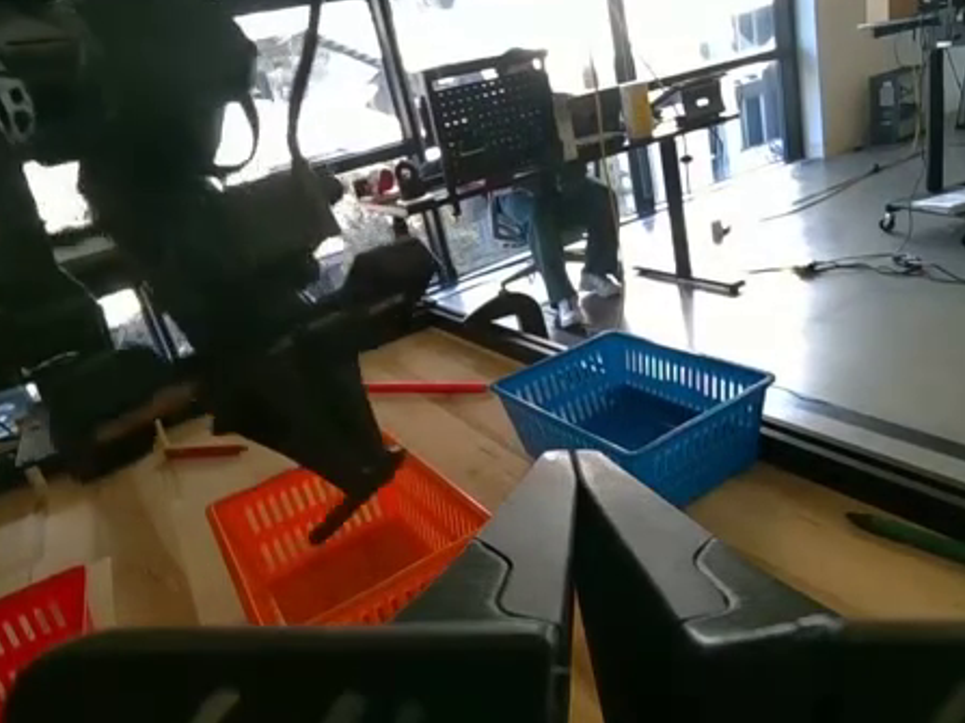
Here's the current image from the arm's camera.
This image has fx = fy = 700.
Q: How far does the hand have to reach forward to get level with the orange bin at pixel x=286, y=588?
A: 0.235 meters forward.
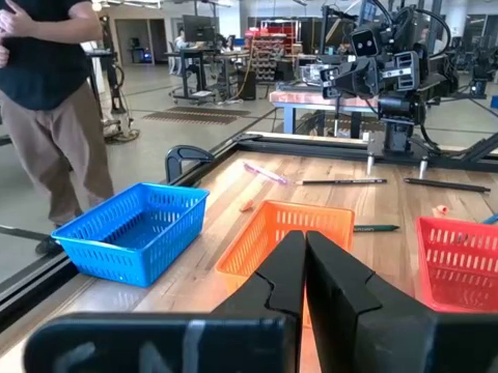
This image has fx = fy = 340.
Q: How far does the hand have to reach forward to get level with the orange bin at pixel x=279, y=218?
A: 0.281 meters forward.
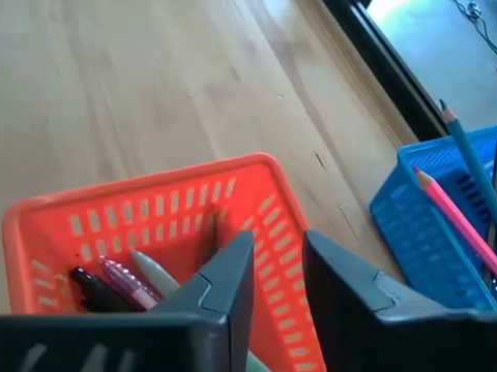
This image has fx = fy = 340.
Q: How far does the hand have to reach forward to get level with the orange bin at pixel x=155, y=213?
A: 0.047 meters forward.
